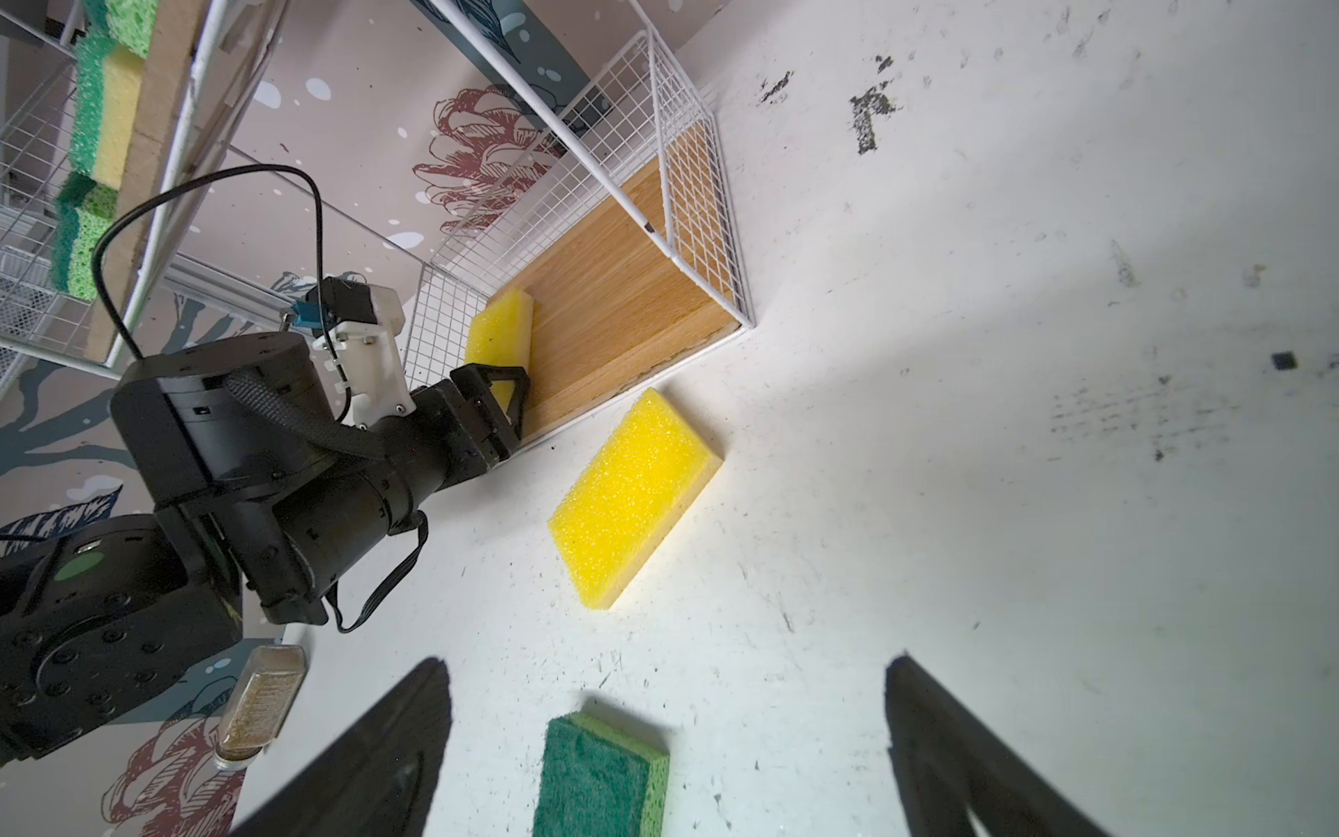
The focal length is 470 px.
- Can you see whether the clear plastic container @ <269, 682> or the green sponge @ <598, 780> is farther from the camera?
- The clear plastic container
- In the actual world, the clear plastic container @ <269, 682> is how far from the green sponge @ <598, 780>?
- 50 cm
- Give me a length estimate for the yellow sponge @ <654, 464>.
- 11 cm
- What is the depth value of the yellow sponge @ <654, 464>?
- 28 cm
